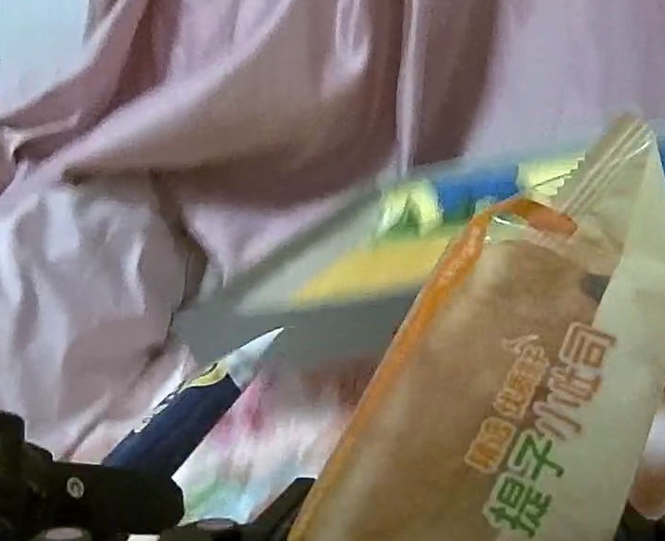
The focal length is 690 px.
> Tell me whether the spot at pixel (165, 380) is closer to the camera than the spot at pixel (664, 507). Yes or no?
no
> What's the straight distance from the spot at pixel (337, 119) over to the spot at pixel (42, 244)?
24.8 cm
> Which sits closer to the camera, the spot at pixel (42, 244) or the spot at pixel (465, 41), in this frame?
the spot at pixel (42, 244)
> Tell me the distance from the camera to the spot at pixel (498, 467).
10.1 cm
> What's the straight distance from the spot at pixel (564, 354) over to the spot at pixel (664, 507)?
17.8 cm
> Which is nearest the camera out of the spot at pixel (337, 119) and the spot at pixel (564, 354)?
the spot at pixel (564, 354)
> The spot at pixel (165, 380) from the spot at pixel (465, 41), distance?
39.2 cm
